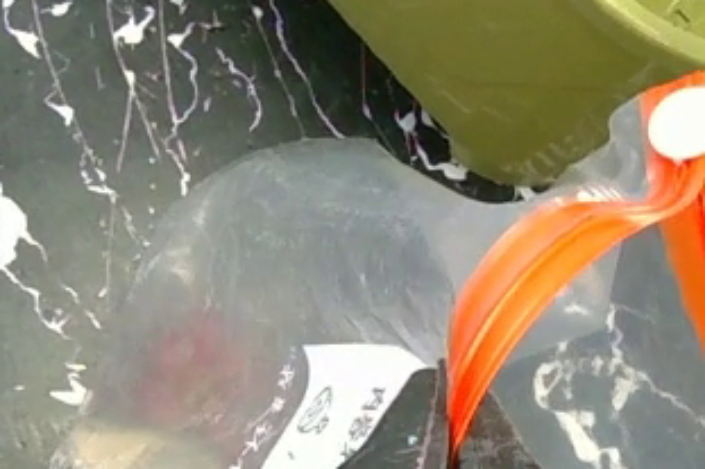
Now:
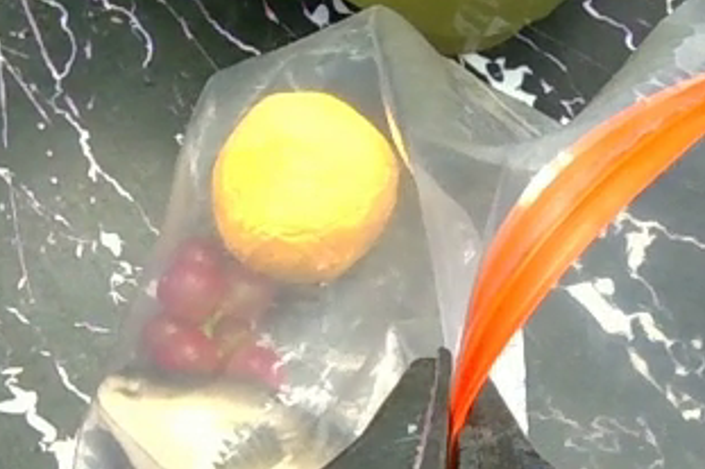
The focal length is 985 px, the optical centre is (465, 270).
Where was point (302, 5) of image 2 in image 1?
[395, 110]
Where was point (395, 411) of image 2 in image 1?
on the gripper
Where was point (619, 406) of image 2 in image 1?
out of view
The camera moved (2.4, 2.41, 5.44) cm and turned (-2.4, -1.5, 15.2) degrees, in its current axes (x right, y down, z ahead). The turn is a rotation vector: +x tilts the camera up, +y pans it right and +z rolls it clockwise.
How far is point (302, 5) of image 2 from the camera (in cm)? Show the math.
In image 1: (395, 110)
Lens distortion: small
With the camera's turn undone = (395, 110) rotated by (2.4, 1.5, -15.2) degrees = (375, 89)
Disparity in y = 89 − 5 = 84 px
Pixels from centre = 89 − 270 = -181 px
Depth = (focal length × move down − pixels from centre × move ahead) ÷ disparity = (985 × 2.41 − (-181) × 5.44) ÷ 84 = (2373.85 − (-984.64)) ÷ 84 = 3358.49 ÷ 84 = 40.0 cm
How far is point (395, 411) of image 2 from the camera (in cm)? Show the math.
In image 1: it moves with the camera, so can't triangulate
Depth ≈ 12.6 cm
